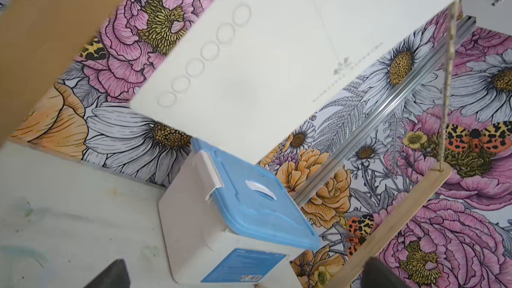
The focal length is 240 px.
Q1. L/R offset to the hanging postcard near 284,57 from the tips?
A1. 1.7 cm right

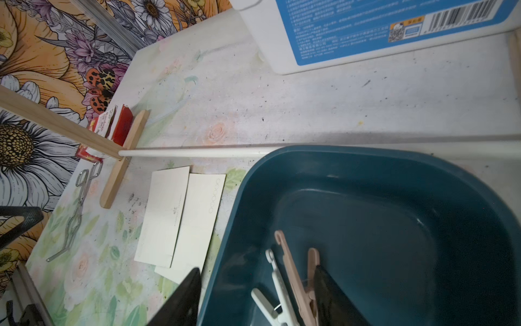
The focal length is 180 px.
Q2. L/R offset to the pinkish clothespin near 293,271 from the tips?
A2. 3.2 cm right

